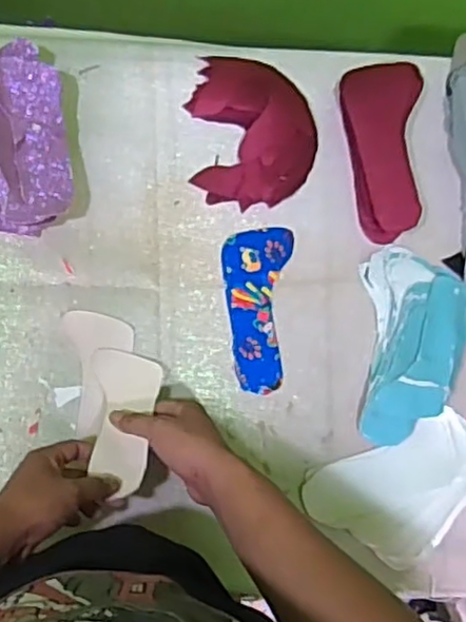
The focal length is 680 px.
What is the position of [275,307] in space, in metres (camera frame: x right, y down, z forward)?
(0.040, 0.000, 0.757)

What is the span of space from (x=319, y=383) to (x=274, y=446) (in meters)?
0.086

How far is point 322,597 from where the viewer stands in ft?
1.544

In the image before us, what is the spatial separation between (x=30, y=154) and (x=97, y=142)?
0.086 meters

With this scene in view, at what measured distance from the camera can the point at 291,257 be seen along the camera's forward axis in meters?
0.771

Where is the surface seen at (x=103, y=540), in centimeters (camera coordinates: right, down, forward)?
(-10.9, 19.4, 54.3)

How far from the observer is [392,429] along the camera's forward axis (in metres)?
0.753

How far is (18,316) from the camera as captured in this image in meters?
0.686

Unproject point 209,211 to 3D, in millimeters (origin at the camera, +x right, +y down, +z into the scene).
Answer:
(-32, -105, 759)

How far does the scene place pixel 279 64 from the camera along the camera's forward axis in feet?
2.637

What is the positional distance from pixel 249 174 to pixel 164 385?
0.248 metres

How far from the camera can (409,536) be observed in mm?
735

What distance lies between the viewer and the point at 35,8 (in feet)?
4.475

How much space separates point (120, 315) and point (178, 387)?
0.098 metres

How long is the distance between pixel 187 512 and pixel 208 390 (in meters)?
0.131

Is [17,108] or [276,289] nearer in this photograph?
[17,108]

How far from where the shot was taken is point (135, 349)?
707 mm

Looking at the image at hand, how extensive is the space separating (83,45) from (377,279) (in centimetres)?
41.1

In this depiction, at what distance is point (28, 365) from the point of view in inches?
26.76
